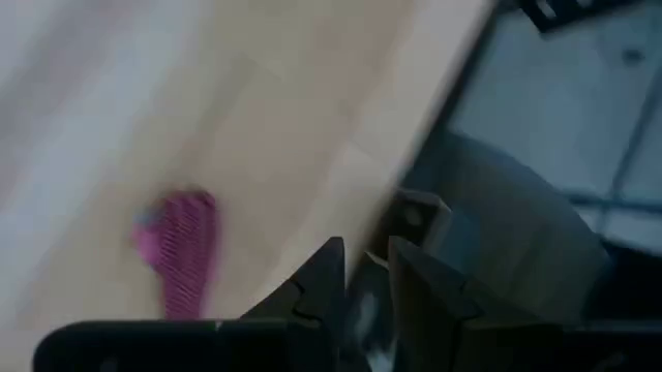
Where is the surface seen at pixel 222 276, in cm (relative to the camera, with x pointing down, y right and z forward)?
(4.4, -5.7, 17.0)

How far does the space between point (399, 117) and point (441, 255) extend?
91mm

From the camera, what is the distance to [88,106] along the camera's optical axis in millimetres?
143

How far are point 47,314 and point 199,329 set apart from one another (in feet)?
0.512

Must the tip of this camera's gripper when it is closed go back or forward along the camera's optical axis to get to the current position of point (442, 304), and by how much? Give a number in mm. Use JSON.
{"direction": "back", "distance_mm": 44}

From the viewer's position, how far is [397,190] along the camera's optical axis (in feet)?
0.688

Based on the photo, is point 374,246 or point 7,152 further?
point 374,246

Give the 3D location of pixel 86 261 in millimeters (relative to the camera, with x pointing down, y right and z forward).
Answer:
(32, -109, 146)

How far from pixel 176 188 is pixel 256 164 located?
0.130 feet

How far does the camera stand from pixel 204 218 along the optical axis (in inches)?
6.05

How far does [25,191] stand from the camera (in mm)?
136

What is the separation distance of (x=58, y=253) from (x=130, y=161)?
49 mm

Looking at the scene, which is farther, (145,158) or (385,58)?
(385,58)

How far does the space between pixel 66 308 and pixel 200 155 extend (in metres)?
0.087

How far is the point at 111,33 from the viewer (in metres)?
0.145

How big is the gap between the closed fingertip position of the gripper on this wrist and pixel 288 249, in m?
0.083

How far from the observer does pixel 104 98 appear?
5.72 inches

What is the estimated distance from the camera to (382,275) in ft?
0.647

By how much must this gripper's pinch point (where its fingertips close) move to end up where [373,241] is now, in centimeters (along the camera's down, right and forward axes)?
(1.2, 1.4, 9.1)

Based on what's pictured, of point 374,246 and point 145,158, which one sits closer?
point 145,158

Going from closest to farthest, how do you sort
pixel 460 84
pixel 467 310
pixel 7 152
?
pixel 467 310 → pixel 7 152 → pixel 460 84

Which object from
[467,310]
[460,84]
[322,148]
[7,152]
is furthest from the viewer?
[460,84]

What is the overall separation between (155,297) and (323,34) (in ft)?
0.524

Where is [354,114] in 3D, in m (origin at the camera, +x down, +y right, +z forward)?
(-0.044, 0.012, 0.194)

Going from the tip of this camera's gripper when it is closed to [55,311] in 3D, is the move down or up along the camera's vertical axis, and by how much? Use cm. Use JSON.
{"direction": "down", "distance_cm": 3.3}

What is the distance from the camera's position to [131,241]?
0.153 meters

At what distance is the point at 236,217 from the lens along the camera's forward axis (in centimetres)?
17.1
